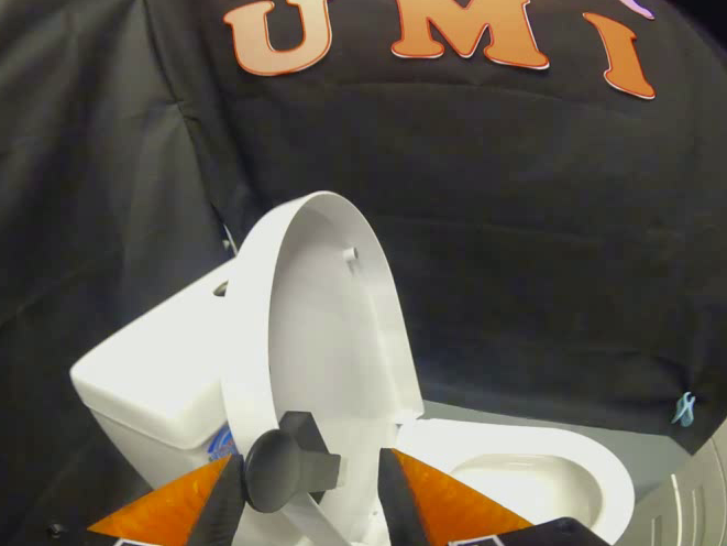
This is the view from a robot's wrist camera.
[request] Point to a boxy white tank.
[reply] (154, 375)
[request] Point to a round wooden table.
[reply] Not found
